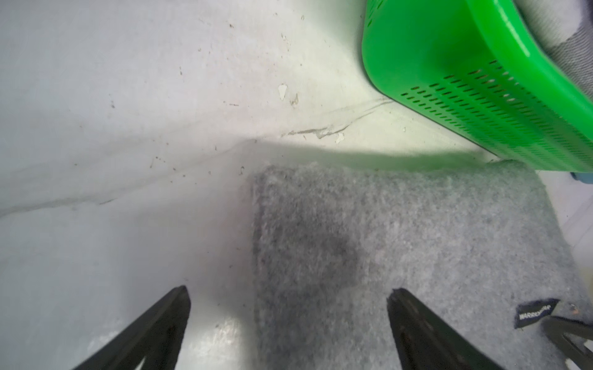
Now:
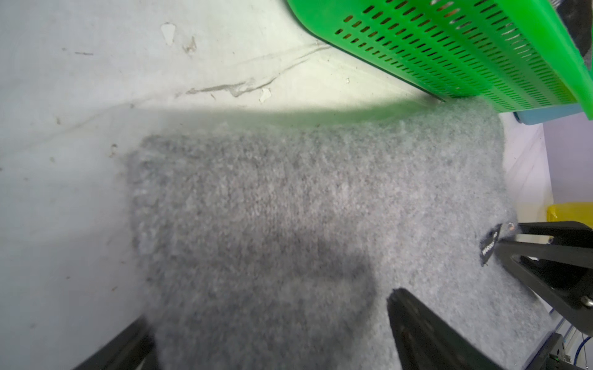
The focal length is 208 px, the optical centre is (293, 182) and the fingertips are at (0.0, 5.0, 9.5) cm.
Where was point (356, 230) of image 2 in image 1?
[400, 261]
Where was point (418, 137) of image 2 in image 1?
[462, 193]
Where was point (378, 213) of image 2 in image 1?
[419, 251]
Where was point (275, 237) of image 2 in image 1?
[341, 252]
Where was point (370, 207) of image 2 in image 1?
[413, 245]
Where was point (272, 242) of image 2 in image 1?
[338, 254]
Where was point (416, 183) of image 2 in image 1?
[455, 233]
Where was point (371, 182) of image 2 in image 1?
[417, 224]
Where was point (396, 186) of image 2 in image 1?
[438, 232]
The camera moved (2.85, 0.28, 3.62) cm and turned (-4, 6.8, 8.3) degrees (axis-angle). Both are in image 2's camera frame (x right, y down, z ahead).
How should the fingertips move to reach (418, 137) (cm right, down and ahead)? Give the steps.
Same point in image 1: (462, 193)
Lens distortion: small, but non-square pixels can throw off triangulation
Depth by eye ≈ 12.8 cm
Right of the camera ≈ 7.7 cm
Down from the camera ≈ -2.6 cm
From the fingertips = (right, down, depth) − fingertips = (7.7, -2.6, 12.8) − (0.0, 5.0, 9.5) = (7.7, -7.6, 3.3) cm
Between the fingers? no
